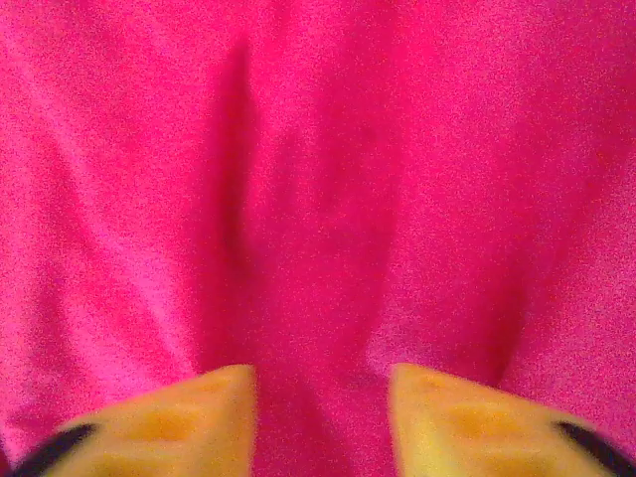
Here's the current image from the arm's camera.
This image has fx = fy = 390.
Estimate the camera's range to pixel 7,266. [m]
0.135 m

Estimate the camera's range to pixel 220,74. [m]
0.101 m

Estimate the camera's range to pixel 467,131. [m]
0.093 m

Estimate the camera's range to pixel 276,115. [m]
0.099 m

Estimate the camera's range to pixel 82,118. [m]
0.114 m

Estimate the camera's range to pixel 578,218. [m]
0.092 m

